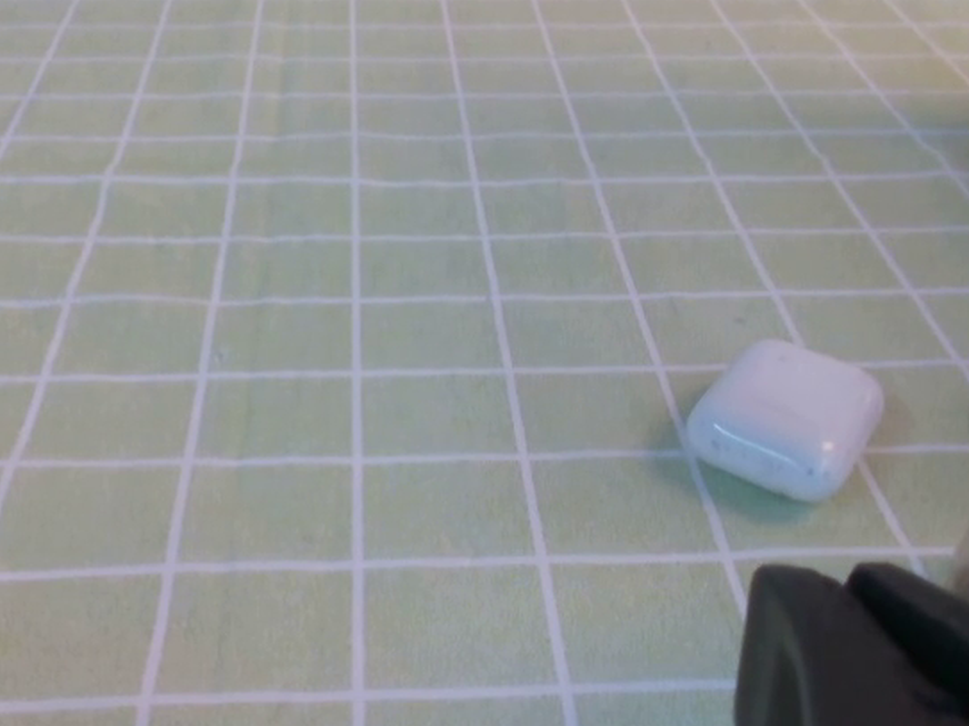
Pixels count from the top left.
I'd like to know the width of the white case at pixel (784, 418).
[1] 2.3 centimetres [2] 4.3 centimetres [3] 7.9 centimetres [4] 14.5 centimetres
Answer: 2
